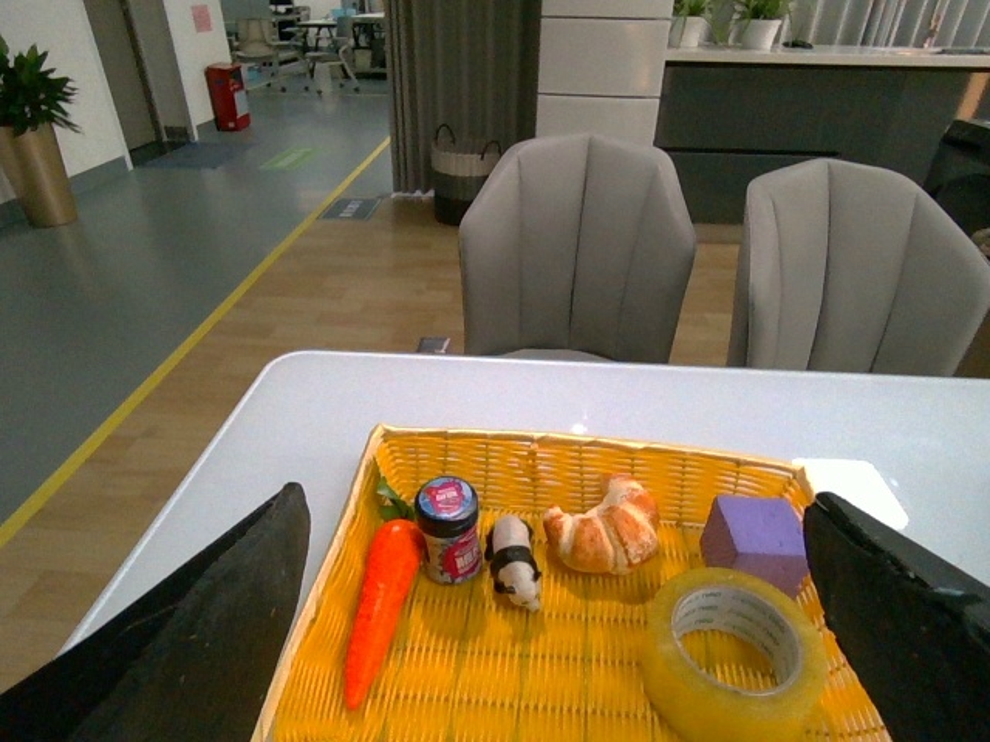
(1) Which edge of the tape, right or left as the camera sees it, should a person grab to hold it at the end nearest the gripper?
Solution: left
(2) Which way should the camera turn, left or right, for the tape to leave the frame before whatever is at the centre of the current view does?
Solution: left
